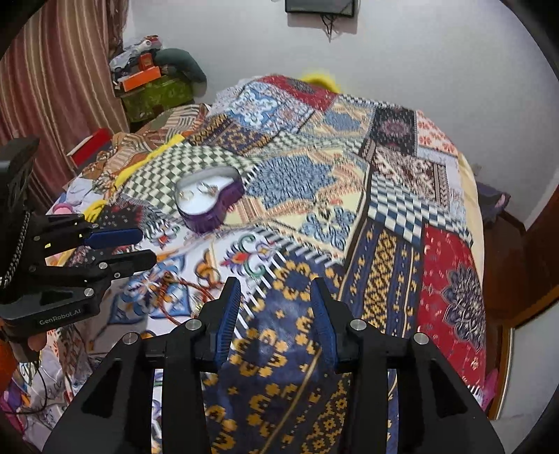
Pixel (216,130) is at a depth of 18.4 inches.
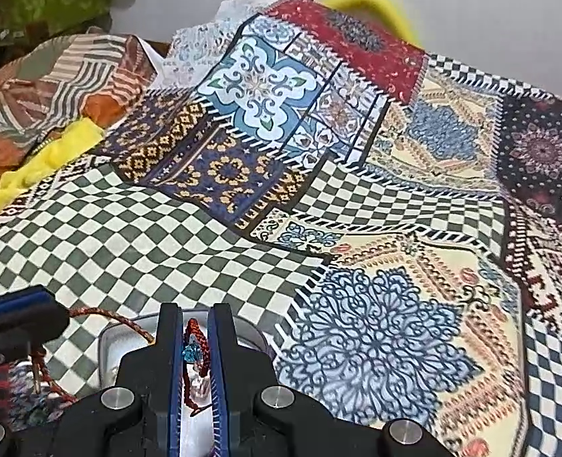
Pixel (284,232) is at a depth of 14.4 inches.
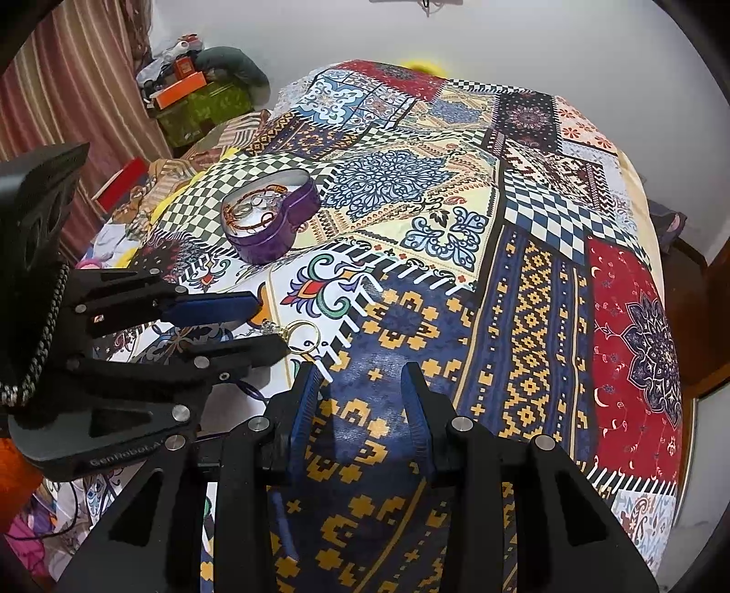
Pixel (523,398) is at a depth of 4.5 inches.
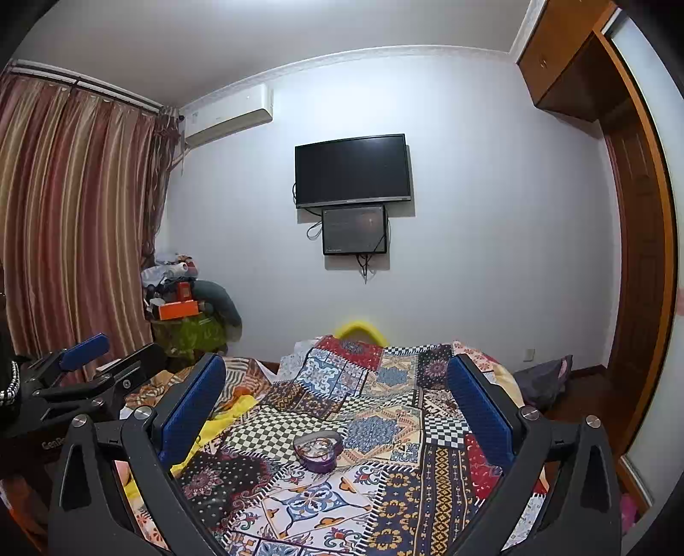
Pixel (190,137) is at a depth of 72.3 inches.
